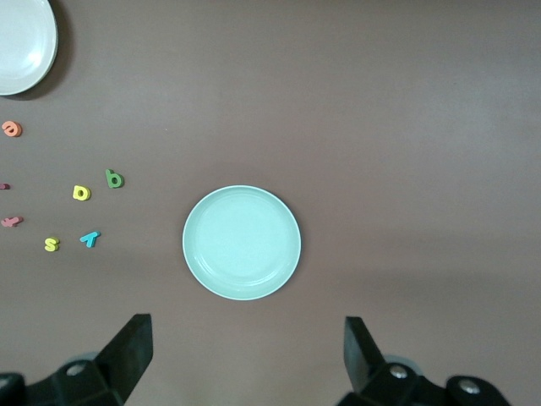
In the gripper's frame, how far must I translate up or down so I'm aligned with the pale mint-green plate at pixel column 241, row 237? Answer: Down by 4.4 cm.
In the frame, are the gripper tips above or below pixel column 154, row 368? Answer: Above.
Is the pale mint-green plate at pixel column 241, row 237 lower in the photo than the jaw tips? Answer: No.
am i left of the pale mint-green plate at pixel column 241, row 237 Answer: No.
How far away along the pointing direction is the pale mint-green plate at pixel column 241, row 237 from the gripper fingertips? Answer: About 40.1 cm.
